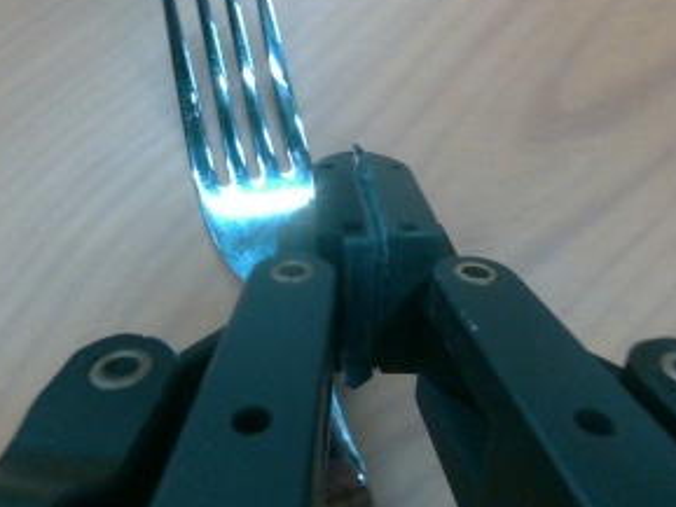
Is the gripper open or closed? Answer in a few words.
It looks closed.
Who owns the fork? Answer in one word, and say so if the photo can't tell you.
Unknown
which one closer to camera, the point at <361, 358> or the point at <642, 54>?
The point at <361, 358>.
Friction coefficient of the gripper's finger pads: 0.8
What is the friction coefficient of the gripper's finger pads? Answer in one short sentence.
The friction coefficient of the finger pads is 0.8.
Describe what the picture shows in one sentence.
A dark robot gripper is in front of a shiny metal fork lying on a pale, wood-grained surface.
